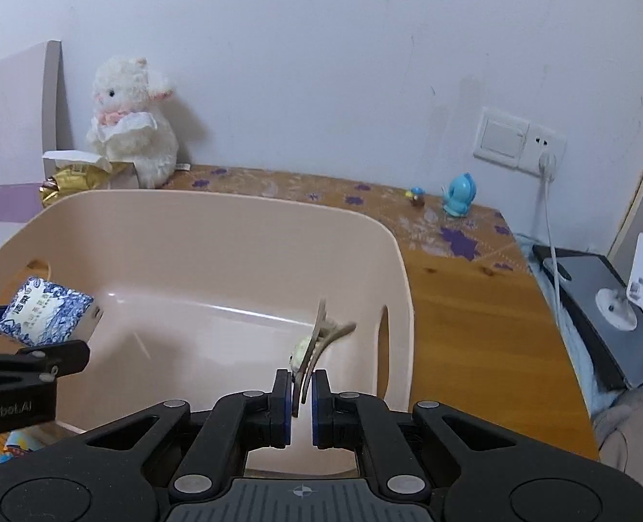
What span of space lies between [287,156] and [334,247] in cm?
37.1

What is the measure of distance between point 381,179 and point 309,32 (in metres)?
0.277

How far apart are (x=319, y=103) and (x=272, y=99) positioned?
3.01 inches

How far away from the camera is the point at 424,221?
52.4 cm

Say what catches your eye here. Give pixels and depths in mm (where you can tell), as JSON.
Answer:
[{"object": "wall socket", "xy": [546, 159], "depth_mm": 530}, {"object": "pack", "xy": [45, 314], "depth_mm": 166}, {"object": "white phone stand", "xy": [618, 309]}, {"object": "beige hair clip", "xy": [316, 343]}, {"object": "wooden table", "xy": [473, 304], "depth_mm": 383}, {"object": "blue figurine", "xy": [461, 195], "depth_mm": 529}]

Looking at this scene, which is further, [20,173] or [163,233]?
[20,173]

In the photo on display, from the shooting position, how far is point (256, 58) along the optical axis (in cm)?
51.1

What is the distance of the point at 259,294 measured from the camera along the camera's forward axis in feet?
1.038

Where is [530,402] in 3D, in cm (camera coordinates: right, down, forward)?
(19.7, 12.5, 27.8)

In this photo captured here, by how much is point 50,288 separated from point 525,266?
54.1 cm

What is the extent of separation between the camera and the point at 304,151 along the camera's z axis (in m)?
0.598

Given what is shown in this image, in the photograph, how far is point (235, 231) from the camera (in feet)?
0.942

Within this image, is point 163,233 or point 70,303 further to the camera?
point 163,233

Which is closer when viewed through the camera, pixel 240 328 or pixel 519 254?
pixel 240 328

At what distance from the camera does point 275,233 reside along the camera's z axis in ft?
0.935

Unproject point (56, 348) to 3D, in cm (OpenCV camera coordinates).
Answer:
(-13.7, 4.2, 14.6)

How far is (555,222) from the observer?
606 mm

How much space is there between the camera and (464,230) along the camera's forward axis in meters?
0.519
